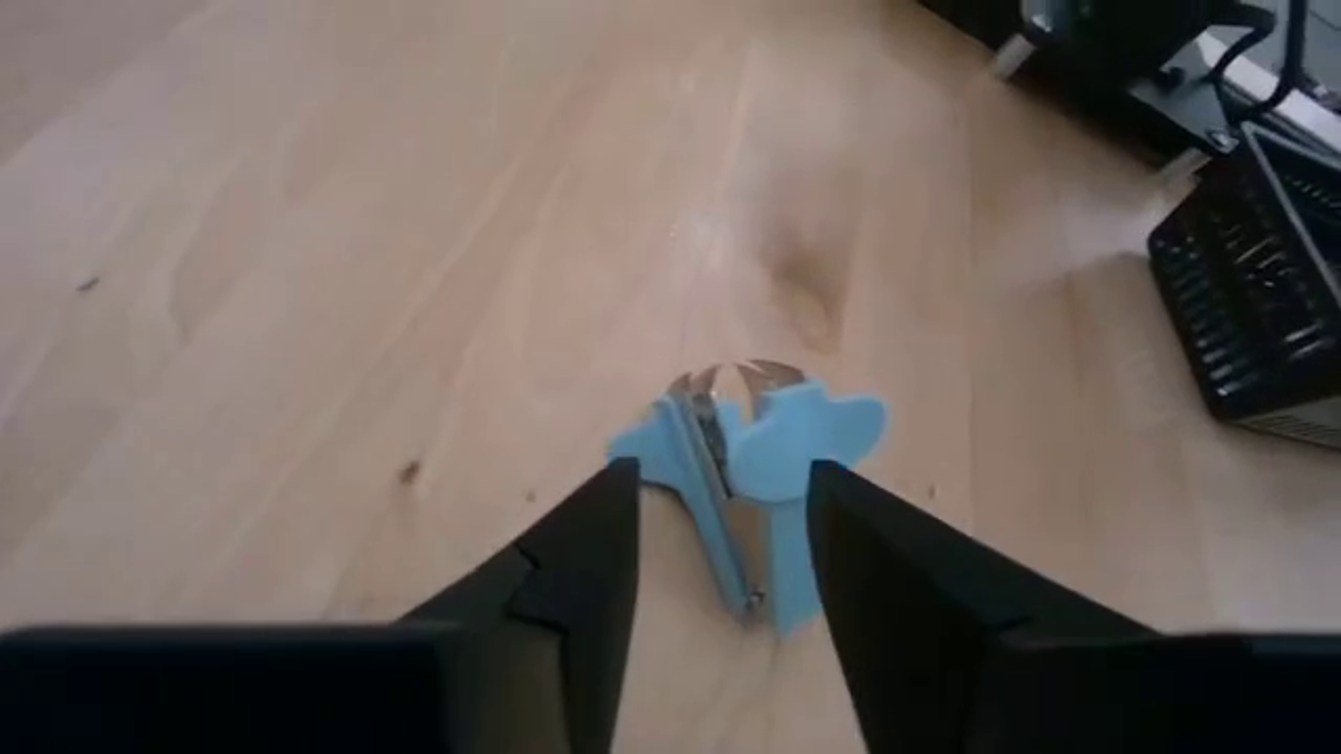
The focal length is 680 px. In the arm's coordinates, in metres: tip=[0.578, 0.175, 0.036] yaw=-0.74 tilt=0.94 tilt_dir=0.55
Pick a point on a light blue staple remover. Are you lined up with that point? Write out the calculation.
Light blue staple remover: pixel (749, 466)
Going straight down, the gripper lands at: (642, 561)
Gap right in the picture ≈ 0.016 m
Gap up in the picture ≈ 0.016 m
Picture right, in the arm's axes = (cos(yaw), sin(yaw)) = (cos(-0.74), sin(-0.74)) = (0.738, -0.674)
Picture up, in the arm's axes = (-sin(yaw), cos(yaw)) = (0.674, 0.738)
Move = gap right * picture right + gap up * picture up = 0.016 * (0.738, -0.674) + 0.016 * (0.674, 0.738) = (0.023, 0.001) m
Target = tip + move = (0.578, 0.175) + (0.023, 0.001) = (0.601, 0.176) m
Distance to move = sqrt(0.023^2 + 0.001^2) = 0.023 m
Lined up (within 0.02 m)? 0.023 >= 0.02, so no
